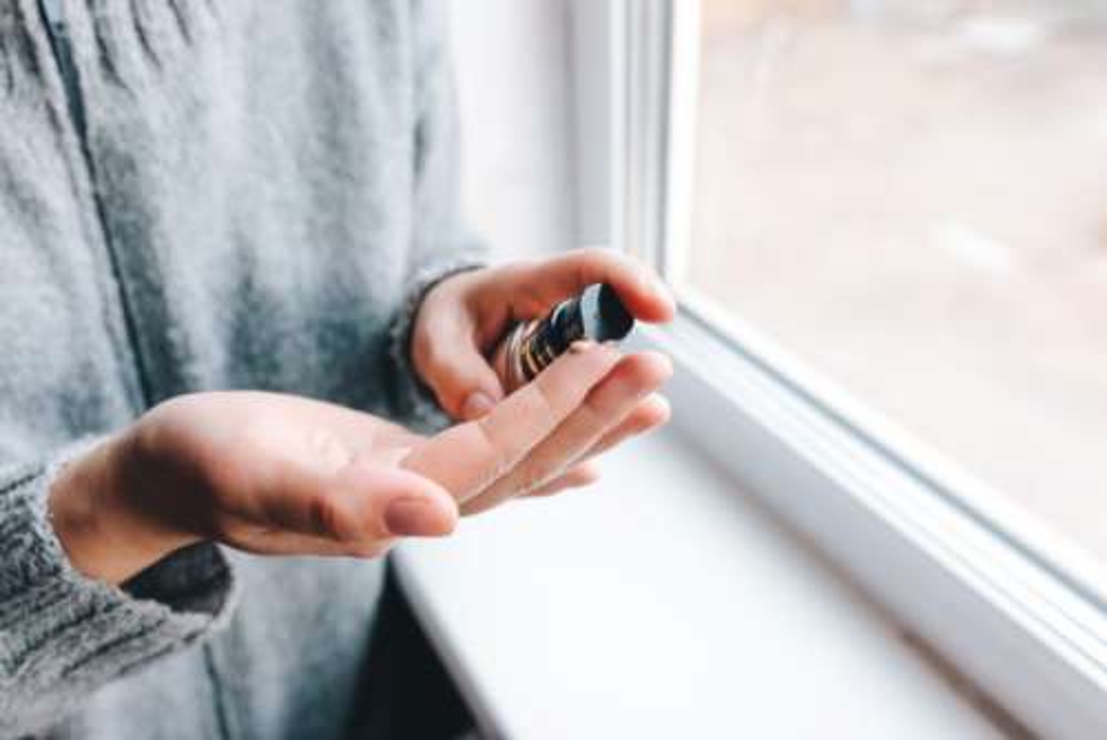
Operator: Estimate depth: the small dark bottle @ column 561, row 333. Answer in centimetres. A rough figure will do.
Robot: The depth is 51 centimetres.
